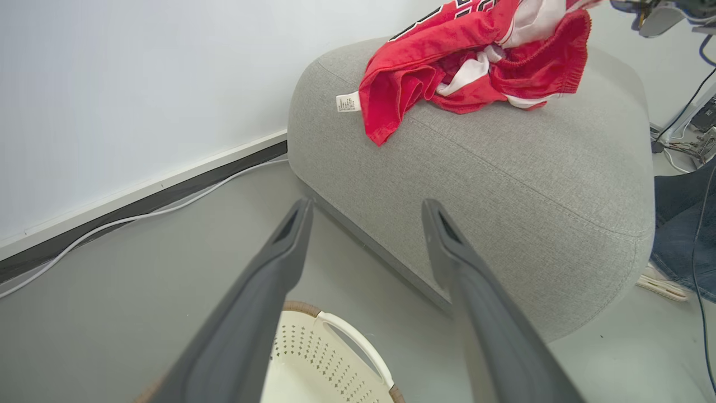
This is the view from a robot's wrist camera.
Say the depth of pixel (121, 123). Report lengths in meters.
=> Around 0.393 m
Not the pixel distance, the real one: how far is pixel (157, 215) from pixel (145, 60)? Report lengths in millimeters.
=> Around 268 mm
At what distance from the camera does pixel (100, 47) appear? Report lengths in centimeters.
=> Around 32.4 cm
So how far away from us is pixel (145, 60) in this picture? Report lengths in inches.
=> Around 14.6 in
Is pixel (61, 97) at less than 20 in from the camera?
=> Yep
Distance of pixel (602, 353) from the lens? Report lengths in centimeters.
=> Around 47.5 cm
